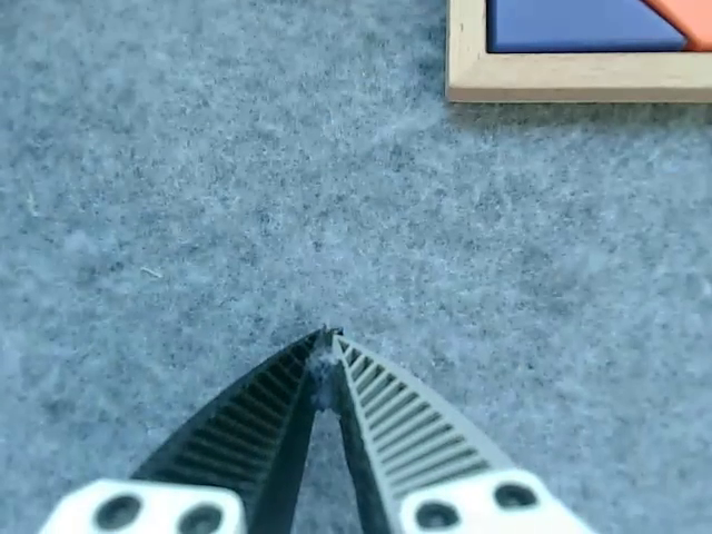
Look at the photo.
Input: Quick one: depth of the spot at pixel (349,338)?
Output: 131 millimetres
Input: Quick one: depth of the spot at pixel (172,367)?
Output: 133 millimetres
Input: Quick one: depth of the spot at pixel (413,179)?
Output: 134 millimetres
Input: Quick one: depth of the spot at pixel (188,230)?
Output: 136 millimetres
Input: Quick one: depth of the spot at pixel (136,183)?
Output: 138 millimetres
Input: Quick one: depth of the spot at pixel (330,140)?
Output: 136 millimetres
